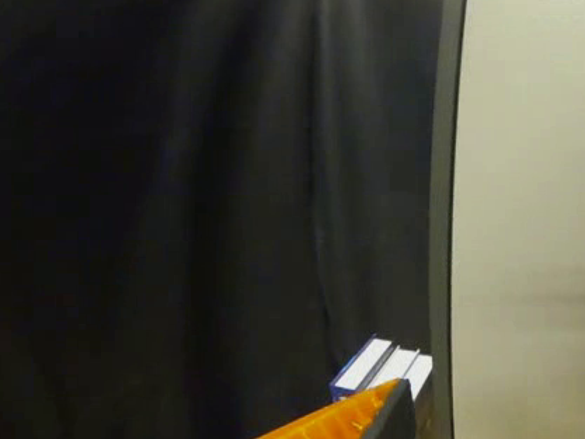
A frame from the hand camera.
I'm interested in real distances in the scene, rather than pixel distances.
The spot at [292, 375] and the spot at [220, 330] sit about 8.9 inches from each other.
Of the spot at [220, 330] and the spot at [552, 347], the camera is closer to the spot at [552, 347].
The spot at [152, 264] appears at a camera distance of 24.8 inches.
In terms of distance to the camera, between the spot at [552, 300] and the spot at [292, 375] the larger belongs to the spot at [292, 375].
In this photo, of the spot at [472, 313] and the spot at [383, 358], the one closer to the camera is the spot at [472, 313].
A string stretched from the spot at [552, 300] to the spot at [472, 313] would measure 2.6 inches.
A straight line from the spot at [383, 358] to the spot at [152, 264] would be 14.4 inches long.
